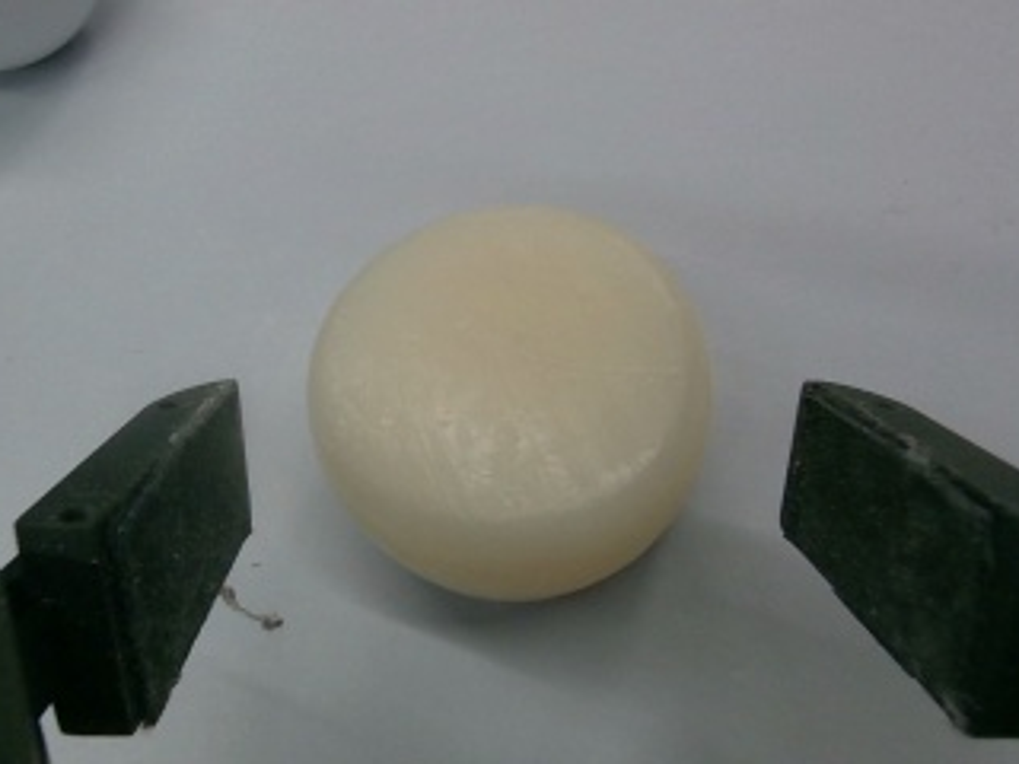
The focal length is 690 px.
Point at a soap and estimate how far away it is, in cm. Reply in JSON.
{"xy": [511, 374], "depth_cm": 10.4}
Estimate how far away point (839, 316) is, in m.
0.135
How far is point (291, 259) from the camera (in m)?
0.167
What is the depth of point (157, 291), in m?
0.171
